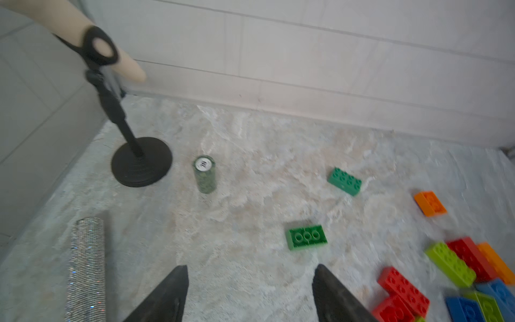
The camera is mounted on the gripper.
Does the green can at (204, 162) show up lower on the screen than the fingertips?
No.
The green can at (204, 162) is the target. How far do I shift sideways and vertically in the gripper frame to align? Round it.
It's 8 centimeters left and 4 centimeters down.
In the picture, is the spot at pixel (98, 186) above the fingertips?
Yes.
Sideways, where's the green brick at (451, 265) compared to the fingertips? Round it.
Just about 35 centimeters right.
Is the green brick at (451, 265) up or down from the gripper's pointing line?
Move the gripper down.
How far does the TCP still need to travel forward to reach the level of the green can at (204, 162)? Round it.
Approximately 22 centimeters.
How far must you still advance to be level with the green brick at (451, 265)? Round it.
Close to 14 centimeters.
